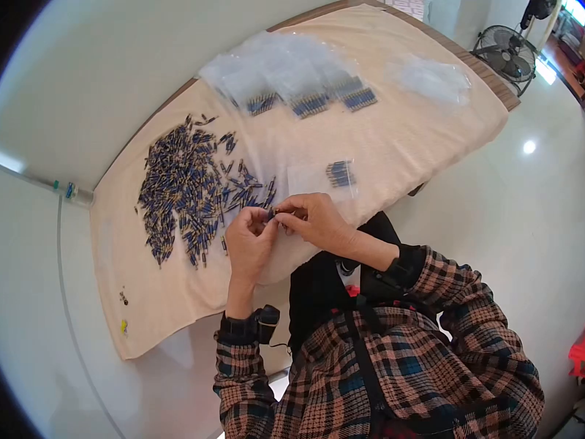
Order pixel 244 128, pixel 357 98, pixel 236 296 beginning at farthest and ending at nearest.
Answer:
pixel 244 128
pixel 357 98
pixel 236 296

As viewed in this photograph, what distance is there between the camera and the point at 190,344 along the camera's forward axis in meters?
0.805

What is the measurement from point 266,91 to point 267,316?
1.457 feet

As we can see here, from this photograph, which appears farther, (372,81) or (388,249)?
(372,81)

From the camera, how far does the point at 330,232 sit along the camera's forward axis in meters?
0.302

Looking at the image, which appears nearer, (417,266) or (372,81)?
(417,266)

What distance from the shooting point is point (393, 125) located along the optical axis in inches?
14.42

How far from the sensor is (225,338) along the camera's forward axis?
31.1 centimetres

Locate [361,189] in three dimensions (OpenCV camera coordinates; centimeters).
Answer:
(11.4, -5.1, 36.0)

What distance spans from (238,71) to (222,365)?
578mm

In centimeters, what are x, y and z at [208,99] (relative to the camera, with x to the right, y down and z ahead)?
(-24.1, -33.2, 53.0)

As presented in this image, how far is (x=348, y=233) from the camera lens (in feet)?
1.011

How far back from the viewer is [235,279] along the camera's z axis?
1.043 feet

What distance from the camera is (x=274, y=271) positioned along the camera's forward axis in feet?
1.253

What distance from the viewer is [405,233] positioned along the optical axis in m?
1.243

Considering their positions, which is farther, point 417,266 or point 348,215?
point 348,215

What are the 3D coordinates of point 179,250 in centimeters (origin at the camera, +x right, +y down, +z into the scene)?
(-24.9, 6.5, 44.6)

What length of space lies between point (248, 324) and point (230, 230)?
0.150 m

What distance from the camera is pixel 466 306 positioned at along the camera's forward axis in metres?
0.232

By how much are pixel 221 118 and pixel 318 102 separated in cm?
24.3

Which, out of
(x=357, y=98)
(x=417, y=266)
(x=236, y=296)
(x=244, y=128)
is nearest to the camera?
(x=417, y=266)

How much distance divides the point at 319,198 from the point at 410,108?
0.894 feet

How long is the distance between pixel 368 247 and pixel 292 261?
136 millimetres
